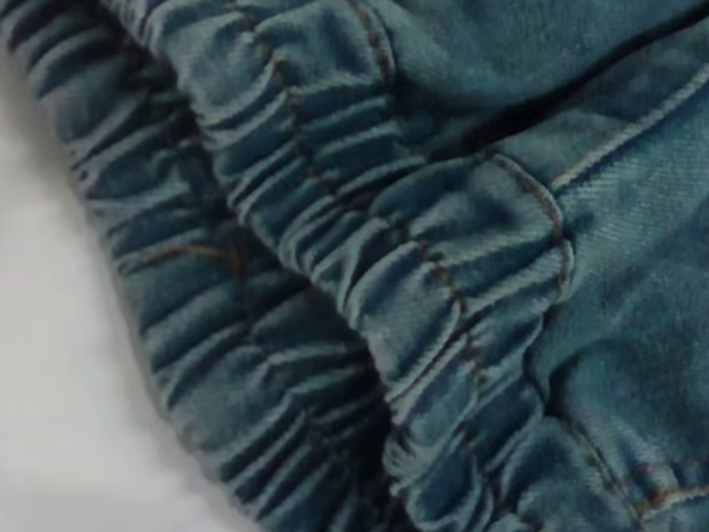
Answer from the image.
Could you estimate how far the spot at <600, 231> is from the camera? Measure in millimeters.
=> 203
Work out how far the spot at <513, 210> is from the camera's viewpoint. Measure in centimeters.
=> 19.3
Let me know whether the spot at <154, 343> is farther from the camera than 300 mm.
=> No
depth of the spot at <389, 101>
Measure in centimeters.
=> 20.1
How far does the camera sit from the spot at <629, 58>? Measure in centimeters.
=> 23.2
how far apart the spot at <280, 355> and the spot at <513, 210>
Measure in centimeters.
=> 5.1
